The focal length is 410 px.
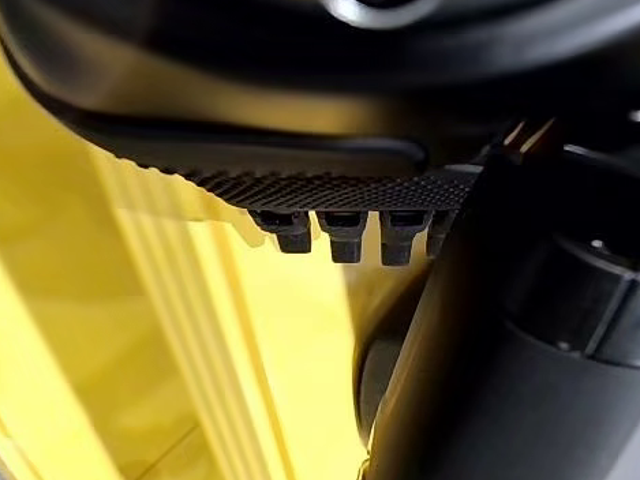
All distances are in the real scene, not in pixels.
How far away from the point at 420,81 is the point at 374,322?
0.29 meters

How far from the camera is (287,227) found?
139mm

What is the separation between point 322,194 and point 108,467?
677 millimetres

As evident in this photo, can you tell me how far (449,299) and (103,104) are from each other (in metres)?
0.06

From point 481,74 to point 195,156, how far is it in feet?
0.14

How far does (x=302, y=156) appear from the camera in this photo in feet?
0.21

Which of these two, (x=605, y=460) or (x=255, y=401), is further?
(x=255, y=401)

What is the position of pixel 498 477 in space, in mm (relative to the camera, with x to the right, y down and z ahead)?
(30, 41, 64)

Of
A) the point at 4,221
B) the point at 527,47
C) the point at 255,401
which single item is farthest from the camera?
the point at 4,221

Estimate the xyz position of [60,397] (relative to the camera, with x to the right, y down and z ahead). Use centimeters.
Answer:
(-32.4, 20.1, 55.3)

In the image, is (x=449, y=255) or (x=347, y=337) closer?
(x=449, y=255)

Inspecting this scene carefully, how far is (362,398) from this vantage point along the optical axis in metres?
0.32

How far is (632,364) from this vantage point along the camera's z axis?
0.06 metres

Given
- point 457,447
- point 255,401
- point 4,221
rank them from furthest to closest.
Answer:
point 4,221 > point 255,401 > point 457,447

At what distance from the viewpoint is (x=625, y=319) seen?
5.3 centimetres

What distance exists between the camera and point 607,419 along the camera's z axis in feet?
0.19

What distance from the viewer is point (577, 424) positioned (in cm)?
5.8

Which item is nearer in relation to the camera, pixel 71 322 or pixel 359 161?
pixel 359 161

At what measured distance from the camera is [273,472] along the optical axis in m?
0.25

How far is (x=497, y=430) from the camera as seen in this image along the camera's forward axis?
0.203 feet

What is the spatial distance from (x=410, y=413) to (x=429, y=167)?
0.148ft

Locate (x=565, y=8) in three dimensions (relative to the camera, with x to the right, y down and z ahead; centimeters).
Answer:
(2.5, -2.3, 4.2)

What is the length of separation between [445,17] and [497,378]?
0.05 m
